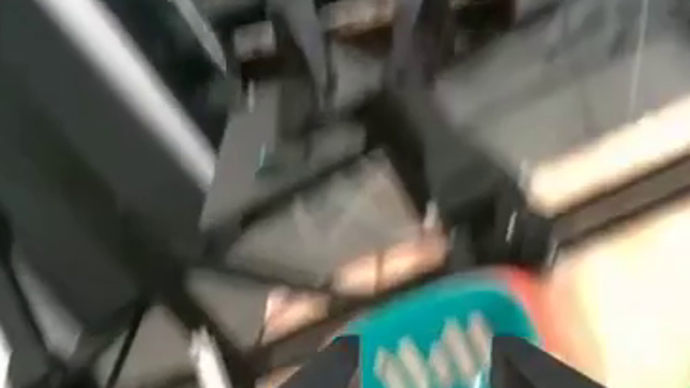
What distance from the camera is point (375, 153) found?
1119 millimetres

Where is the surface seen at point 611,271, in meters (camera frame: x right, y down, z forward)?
(0.285, 0.082, 0.641)

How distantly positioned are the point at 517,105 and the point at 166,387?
2.469 meters

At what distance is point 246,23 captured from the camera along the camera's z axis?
382 millimetres

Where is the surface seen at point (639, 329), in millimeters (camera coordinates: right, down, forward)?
(280, 128, 561)

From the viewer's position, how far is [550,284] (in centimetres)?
67.1

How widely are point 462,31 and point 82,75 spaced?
10.439ft

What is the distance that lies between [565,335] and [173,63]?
3.374 metres

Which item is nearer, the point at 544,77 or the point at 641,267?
the point at 641,267

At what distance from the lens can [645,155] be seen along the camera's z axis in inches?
29.63

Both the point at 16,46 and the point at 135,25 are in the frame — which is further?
the point at 135,25

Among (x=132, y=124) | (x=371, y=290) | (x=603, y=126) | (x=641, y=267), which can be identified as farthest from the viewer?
(x=132, y=124)

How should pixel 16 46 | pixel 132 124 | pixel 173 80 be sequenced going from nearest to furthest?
pixel 16 46 < pixel 132 124 < pixel 173 80

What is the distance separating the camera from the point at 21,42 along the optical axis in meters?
3.047

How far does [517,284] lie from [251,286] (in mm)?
307

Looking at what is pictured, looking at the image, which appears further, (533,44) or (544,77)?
(533,44)

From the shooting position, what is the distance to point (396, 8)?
0.368 meters

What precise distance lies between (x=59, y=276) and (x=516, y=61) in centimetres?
259.7

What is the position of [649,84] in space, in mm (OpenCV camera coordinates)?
(1268, -454, 2554)

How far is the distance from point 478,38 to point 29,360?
69.2 centimetres

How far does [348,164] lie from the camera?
112.6 centimetres

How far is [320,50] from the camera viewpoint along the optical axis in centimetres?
38.9

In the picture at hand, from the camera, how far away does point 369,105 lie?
43.37 inches
